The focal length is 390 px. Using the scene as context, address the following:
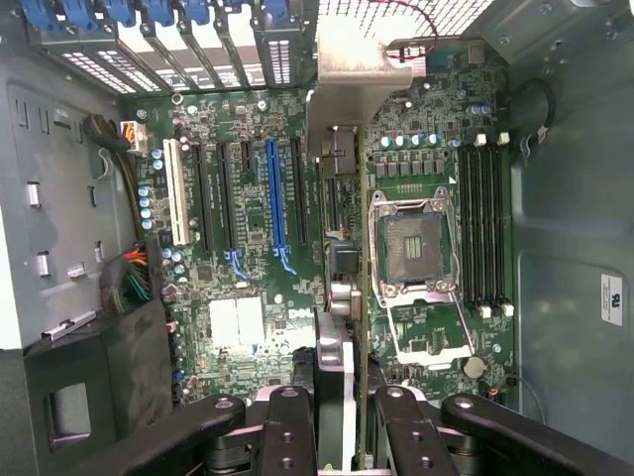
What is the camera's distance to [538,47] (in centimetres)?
25.1

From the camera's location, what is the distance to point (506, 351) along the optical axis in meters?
0.35

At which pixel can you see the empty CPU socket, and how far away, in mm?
[410,244], 338 mm

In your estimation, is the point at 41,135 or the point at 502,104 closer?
the point at 41,135

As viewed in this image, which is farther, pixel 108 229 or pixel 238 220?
pixel 238 220

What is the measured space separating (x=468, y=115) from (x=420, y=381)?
0.24m

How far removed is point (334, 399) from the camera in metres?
0.12

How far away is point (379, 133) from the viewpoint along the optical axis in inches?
12.98

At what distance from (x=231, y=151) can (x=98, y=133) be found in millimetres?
100

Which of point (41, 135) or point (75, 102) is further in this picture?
point (75, 102)

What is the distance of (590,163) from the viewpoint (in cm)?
24.3

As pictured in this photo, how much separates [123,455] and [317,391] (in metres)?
0.06

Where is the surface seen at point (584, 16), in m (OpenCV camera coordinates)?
(0.145, -0.122, 0.208)

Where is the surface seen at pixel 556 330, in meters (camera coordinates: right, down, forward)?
(0.182, 0.067, 0.293)

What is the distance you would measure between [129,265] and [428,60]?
0.28 m

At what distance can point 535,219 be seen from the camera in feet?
1.02

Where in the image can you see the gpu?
(338, 213)

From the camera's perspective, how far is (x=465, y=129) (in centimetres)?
33.3

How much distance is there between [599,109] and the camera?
0.758 feet
